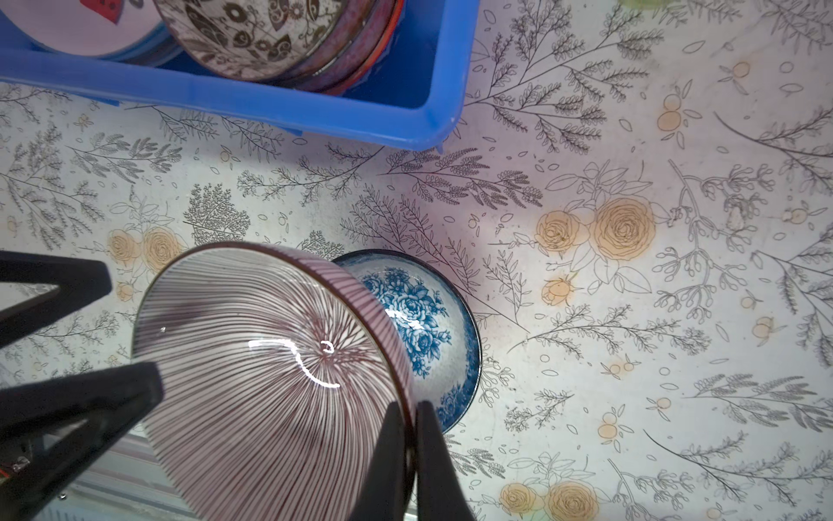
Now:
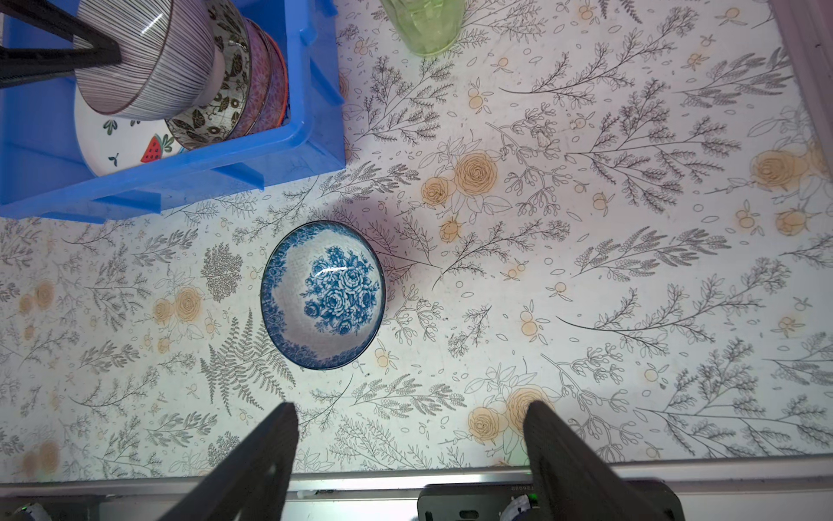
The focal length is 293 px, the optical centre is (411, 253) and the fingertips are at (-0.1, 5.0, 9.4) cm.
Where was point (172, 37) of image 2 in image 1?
out of view
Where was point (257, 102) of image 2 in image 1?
[353, 18]
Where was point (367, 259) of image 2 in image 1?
[442, 300]
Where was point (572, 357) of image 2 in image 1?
[640, 472]
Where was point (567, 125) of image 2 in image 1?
[779, 212]
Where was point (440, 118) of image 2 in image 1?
[605, 123]
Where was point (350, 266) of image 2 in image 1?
[412, 295]
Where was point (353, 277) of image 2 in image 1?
[412, 308]
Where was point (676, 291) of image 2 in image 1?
[788, 451]
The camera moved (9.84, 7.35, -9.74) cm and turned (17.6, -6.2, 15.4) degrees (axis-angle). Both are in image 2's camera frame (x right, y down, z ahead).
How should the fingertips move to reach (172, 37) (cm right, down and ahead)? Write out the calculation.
Match in image 1: out of view, so can't triangulate
Estimated depth ≈ 19.1 cm
Right of the camera ≈ -15.7 cm
Down from the camera ≈ -13.2 cm
Offset = (right, down, depth) - fingertips = (-15.7, -13.2, 19.1) - (-0.1, 5.0, 9.4) = (-15.6, -18.2, 9.7) cm
Is that point where the fingertips would close? no
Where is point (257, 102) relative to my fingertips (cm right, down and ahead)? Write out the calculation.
Match in image 1: (353, 18)
Lens distortion: small
With the camera's turn undone = (353, 18) rotated by (-17.6, 6.2, -15.4) degrees = (353, 157)
Shift in x = 353 - 257 = 96 px
Pixels from centre = 353 - 411 = -58 px
Depth = (focal length × move right - pixels from centre × move ahead) / shift = (293 × 9.84 - (-58) × (-9.74)) / 96 = (2883.12 - 564.92) / 96 = 2318.2 / 96 = 24.1 cm
Right of the camera ≈ -12.6 cm
Down from the camera ≈ -11.7 cm
Offset = (right, down, depth) - fingertips = (-12.6, -11.7, 24.1) - (-0.1, 5.0, 9.4) = (-12.5, -16.7, 14.7) cm
Is that point where the fingertips would close? no
